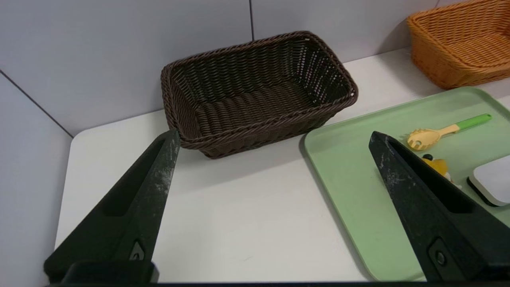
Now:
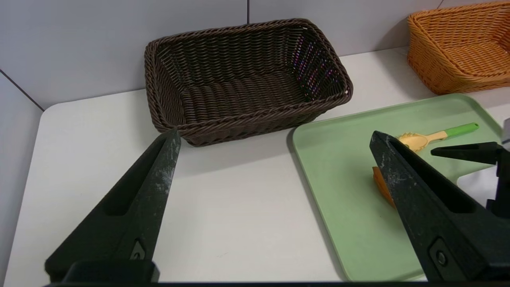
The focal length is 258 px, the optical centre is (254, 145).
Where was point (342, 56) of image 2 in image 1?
[346, 62]
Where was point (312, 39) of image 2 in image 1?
[315, 49]
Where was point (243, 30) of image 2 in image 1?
[249, 47]
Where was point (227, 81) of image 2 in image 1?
[238, 95]
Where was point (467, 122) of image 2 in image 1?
[479, 114]
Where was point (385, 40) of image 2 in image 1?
[387, 43]
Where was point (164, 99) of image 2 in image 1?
[181, 116]
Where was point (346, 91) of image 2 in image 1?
[351, 94]
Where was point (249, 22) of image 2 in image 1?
[254, 39]
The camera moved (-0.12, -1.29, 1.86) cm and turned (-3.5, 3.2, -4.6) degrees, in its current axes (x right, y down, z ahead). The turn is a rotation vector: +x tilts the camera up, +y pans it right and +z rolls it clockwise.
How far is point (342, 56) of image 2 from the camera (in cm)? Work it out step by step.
Match in image 1: (346, 62)
Lens distortion: small
Corrected for the turn = (346, 62) rotated by (3.5, -3.2, 4.6) degrees = (339, 53)
Shift in x = 339 − 342 = -3 px, too small to triangulate
Estimated depth ≈ 57.3 cm
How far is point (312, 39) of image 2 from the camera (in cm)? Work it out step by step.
Match in image 1: (315, 49)
Lens distortion: small
Corrected for the turn = (315, 49) rotated by (3.5, -3.2, 4.6) degrees = (309, 37)
Shift in x = 309 − 312 = -3 px, too small to triangulate
Estimated depth ≈ 45.6 cm
